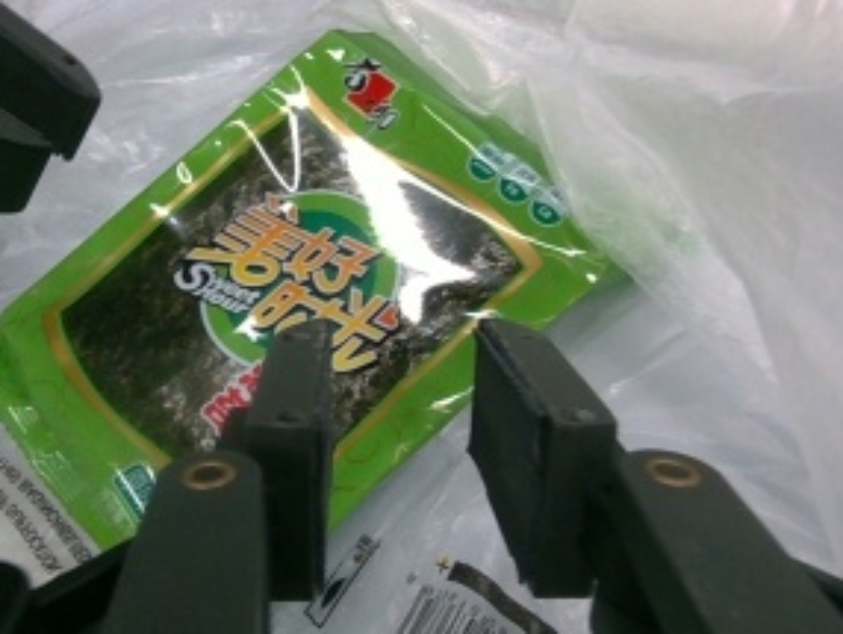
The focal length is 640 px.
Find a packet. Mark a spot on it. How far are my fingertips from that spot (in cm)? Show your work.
Where the fingertips would meet: at (417, 390), depth ~ 11.2 cm
Packet: at (361, 210), depth ~ 15.9 cm
Ahead = object depth - fingertip depth = 15.9 - 11.2 = 4.7 cm
Right of the fingertips ~ -1.0 cm
Down from the fingertips ~ -4.2 cm
Total distance = sqrt(ahead**2 + right**2 + down**2) = sqrt(4.7**2 + (-1.0)**2 + (-4.2)**2) = 6.4 cm
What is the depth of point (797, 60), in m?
0.17
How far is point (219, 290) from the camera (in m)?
0.16
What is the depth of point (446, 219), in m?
0.15
